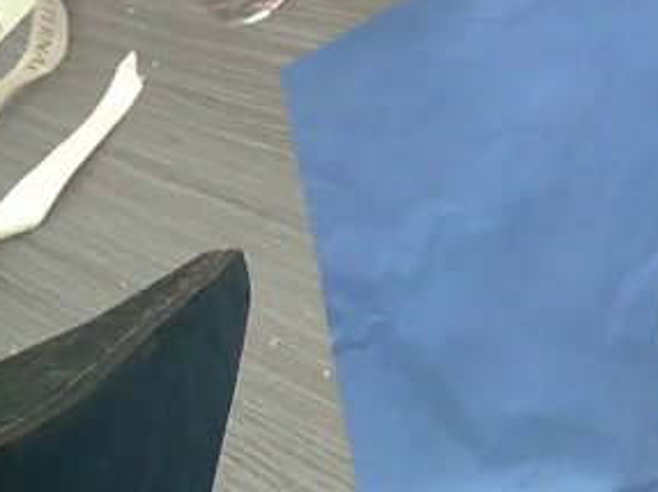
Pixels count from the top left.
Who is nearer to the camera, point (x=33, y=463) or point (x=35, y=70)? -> point (x=33, y=463)
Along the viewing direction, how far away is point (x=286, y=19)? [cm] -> about 50.9 cm
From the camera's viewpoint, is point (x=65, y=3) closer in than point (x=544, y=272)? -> no
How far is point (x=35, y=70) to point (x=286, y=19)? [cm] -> about 18.2 cm
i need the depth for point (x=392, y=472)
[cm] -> about 37.8 cm
